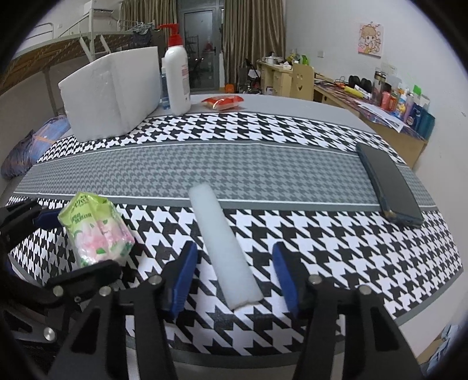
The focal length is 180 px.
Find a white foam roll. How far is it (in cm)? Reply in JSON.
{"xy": [236, 280], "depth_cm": 10.4}
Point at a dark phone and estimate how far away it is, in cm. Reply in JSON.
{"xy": [376, 167], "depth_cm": 19.0}
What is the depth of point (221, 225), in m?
0.131
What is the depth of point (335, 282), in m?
0.107
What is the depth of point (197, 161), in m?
0.206
